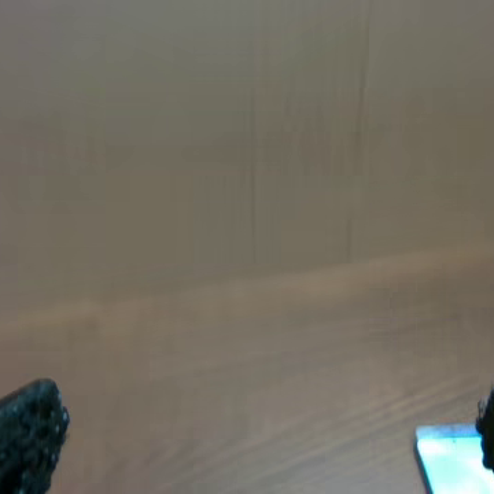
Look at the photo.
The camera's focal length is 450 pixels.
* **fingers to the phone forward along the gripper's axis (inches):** 7.4
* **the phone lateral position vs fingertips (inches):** right: 6.0
